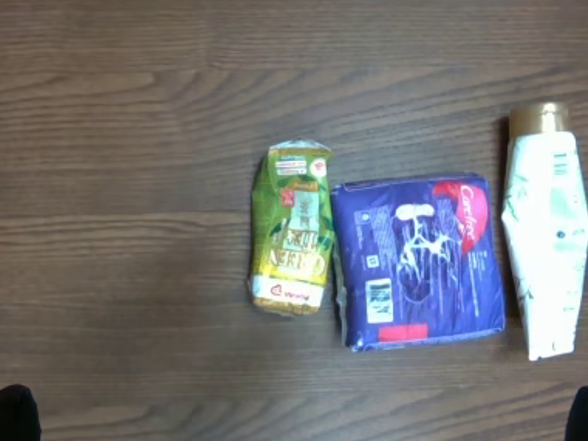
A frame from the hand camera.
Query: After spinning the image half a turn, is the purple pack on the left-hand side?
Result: Yes.
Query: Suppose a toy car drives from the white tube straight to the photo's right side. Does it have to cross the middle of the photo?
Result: No.
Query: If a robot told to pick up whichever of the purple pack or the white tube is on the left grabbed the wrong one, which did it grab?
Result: The white tube.
